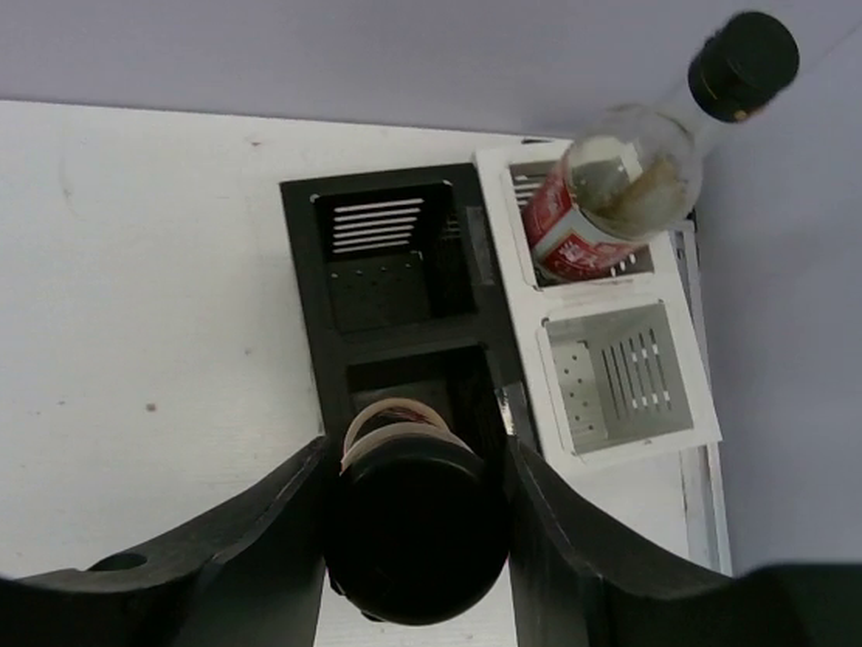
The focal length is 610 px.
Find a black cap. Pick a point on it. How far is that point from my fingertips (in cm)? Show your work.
Where the fingertips would meet: pixel (421, 449), depth ≈ 14.9 cm
Black cap: pixel (744, 65), depth ≈ 20.4 cm
Forward = object depth - fingertip depth = 20.4 - 14.9 = 5.5 cm
Right of the fingertips ≈ 10.8 cm
Down from the fingertips ≈ -12.4 cm
Distance = sqrt(forward^2 + right^2 + down^2) = sqrt(5.5^2 + 10.8^2 + (-12.4)^2) = 17.3 cm
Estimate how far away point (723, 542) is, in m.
0.49
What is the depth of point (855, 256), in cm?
39.3
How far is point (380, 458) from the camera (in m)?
0.12
